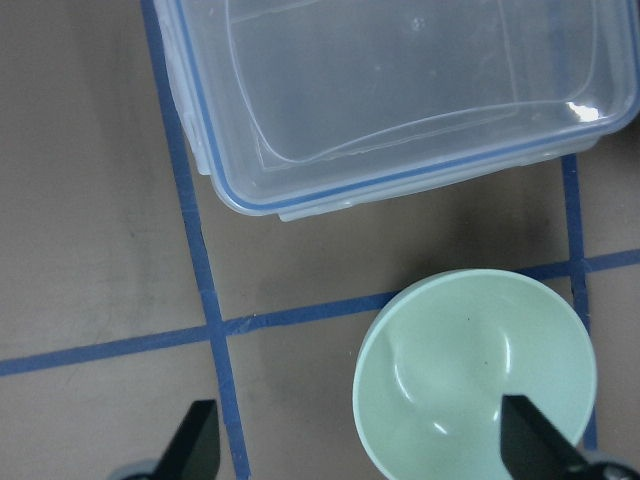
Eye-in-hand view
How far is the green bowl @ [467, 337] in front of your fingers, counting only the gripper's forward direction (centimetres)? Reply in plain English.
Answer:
Along the gripper's pointing direction, the green bowl @ [467, 337] lies ahead of the fingertips by 9.0 centimetres.
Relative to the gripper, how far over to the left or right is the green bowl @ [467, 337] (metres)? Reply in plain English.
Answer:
The horizontal offset in the image from the tool tip to the green bowl @ [467, 337] is 0.066 metres to the right.
